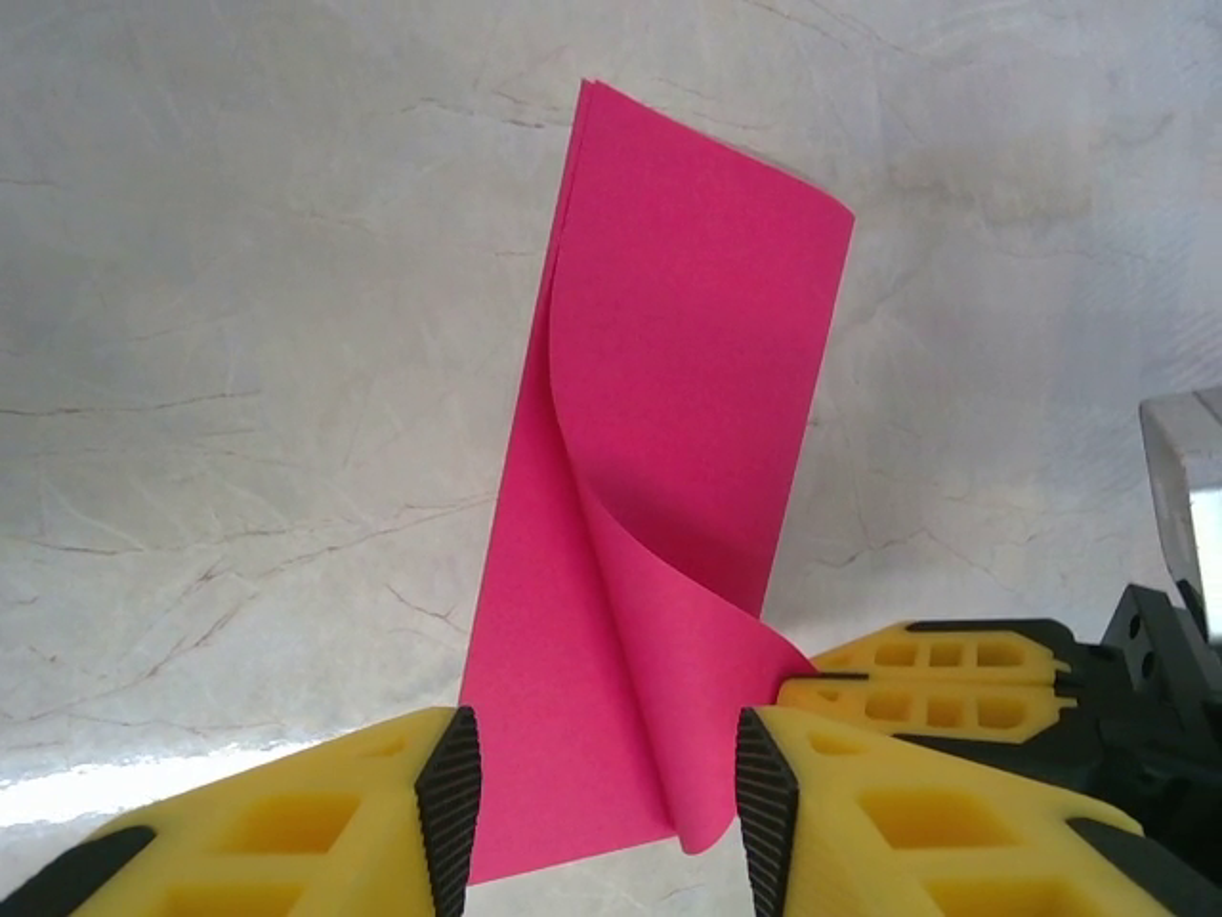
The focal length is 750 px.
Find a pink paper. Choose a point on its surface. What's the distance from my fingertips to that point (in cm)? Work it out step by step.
Where the fingertips would meet: at (606, 744), depth ≈ 9.3 cm
Pink paper: at (621, 644), depth ≈ 19.3 cm
Forward = object depth − fingertip depth = 19.3 − 9.3 = 10.0 cm
Right of the fingertips ≈ 0.5 cm
Down from the fingertips ≈ 1.2 cm
Straight-line distance = √(forward² + right² + down²) = √(10.0² + 0.5² + 1.2²) = 10.1 cm
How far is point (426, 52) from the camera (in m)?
0.14
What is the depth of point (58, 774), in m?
0.12
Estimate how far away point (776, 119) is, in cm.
20.3
